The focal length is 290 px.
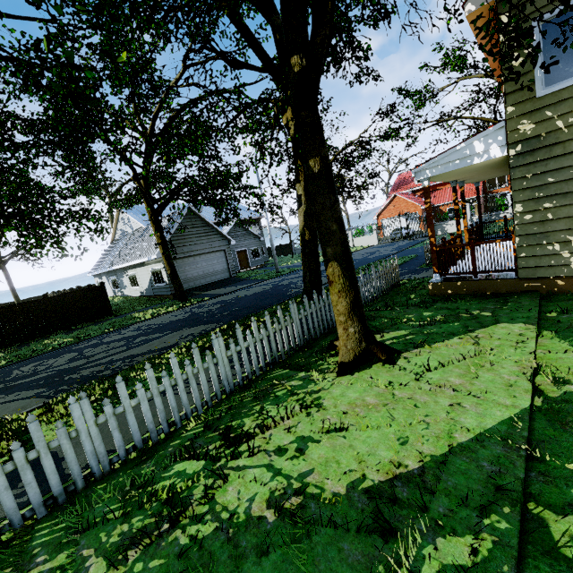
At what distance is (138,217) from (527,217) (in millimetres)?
30368

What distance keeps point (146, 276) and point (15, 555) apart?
72.8 ft

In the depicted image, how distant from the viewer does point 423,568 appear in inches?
74.2

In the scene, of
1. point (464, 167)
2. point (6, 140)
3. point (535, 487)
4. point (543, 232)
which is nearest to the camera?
point (535, 487)

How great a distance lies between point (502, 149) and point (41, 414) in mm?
11445

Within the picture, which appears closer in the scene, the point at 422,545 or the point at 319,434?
the point at 422,545

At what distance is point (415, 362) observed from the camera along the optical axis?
15.1ft

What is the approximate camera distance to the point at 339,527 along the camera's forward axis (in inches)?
89.3

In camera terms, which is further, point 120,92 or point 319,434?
point 120,92

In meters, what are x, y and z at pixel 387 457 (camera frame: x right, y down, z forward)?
(0.94, 1.59, 2.67)

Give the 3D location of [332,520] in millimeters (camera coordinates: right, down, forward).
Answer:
(376, 1909, 2336)

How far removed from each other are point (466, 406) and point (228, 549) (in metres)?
2.83

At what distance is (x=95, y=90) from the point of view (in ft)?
33.3

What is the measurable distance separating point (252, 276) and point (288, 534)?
2369 centimetres

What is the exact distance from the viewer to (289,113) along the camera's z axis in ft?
36.0

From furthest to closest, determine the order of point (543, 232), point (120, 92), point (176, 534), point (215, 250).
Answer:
point (215, 250)
point (120, 92)
point (543, 232)
point (176, 534)

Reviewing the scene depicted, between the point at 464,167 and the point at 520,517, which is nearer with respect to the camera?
the point at 520,517

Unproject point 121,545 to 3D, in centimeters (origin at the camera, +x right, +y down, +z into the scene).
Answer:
(-138, 216, 239)

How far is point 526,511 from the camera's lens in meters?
2.11

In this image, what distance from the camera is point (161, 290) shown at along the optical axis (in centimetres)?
2164

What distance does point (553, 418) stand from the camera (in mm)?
2930

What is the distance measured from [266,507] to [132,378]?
18.6 ft

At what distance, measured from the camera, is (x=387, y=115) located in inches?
1003
